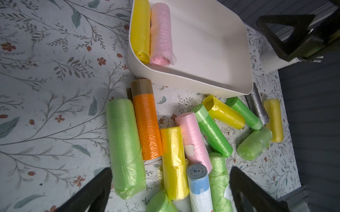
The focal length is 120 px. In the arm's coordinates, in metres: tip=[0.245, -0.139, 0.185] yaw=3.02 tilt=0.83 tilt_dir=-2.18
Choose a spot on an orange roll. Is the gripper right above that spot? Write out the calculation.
Orange roll: at (146, 124)
Where the gripper would land: (136, 154)
Offset right in the image ≈ 0.018 m
Offset up in the image ≈ 0.049 m
Image right, in the arm's axes = (cos(yaw), sin(yaw)) = (cos(3.02), sin(3.02)) = (-0.993, 0.121)
Image up, in the arm's axes = (-sin(yaw), cos(yaw)) = (-0.121, -0.993)
Move = offset right × image right + offset up × image up = 0.018 × (-0.993, 0.121) + 0.049 × (-0.121, -0.993) = (-0.024, -0.046) m
Target = tip + move = (0.245, -0.139) + (-0.024, -0.046) = (0.221, -0.185) m
Length of the move = √((-0.024)² + (-0.046)²) = 0.052 m
Lined up (within 0.02 m)? 0.052 ≥ 0.02, so no
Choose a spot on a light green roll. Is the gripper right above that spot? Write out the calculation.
Light green roll: at (124, 147)
Where the gripper would land: (136, 154)
Offset right in the image ≈ -0.019 m
Offset up in the image ≈ 0.012 m
Image right, in the arm's axes = (cos(yaw), sin(yaw)) = (cos(3.02), sin(3.02)) = (-0.993, 0.121)
Image up, in the arm's axes = (-sin(yaw), cos(yaw)) = (-0.121, -0.993)
Move = offset right × image right + offset up × image up = -0.019 × (-0.993, 0.121) + 0.012 × (-0.121, -0.993) = (0.017, -0.014) m
Target = tip + move = (0.245, -0.139) + (0.017, -0.014) = (0.262, -0.153) m
Length of the move = √(0.017² + (-0.014)²) = 0.022 m
Lined up (within 0.02 m)? 0.022 ≥ 0.02, so no
